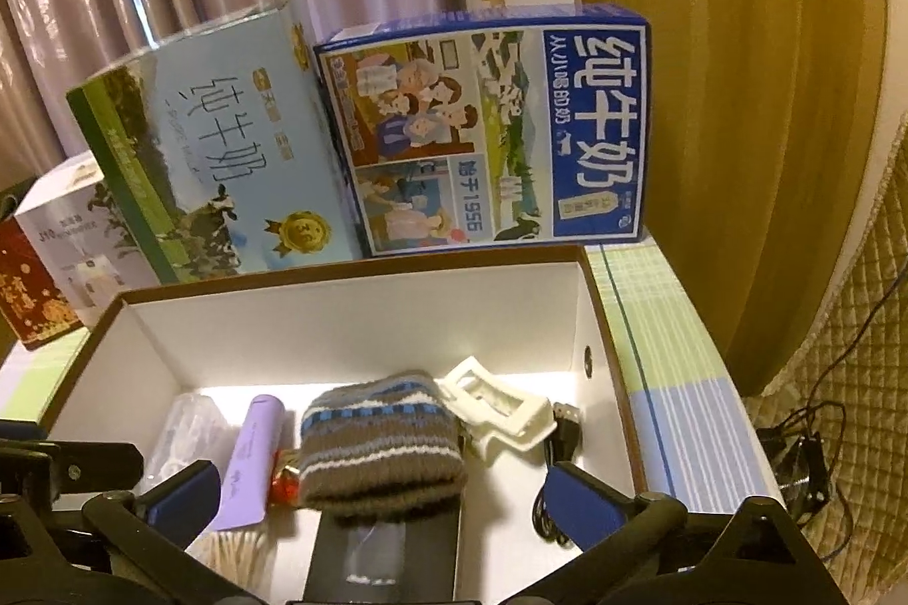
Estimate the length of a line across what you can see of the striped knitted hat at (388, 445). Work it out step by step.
Physical size ~ 9.0 cm
Edges: (299, 465), (457, 430)
Apparent size = sqrt((457 - 299)**2 + (465 - 430)**2) = 162 px
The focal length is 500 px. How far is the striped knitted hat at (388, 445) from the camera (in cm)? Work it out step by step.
Distance = focal length * physical size / apparent size = 500 * 9.0 / 162 = 27.8 cm
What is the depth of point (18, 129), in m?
1.140
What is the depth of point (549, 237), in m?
0.467
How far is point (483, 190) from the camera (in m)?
0.439
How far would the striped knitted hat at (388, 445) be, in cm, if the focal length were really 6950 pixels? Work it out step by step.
Distance = focal length * physical size / apparent size = 6950 * 9.0 / 162 = 386.1 cm
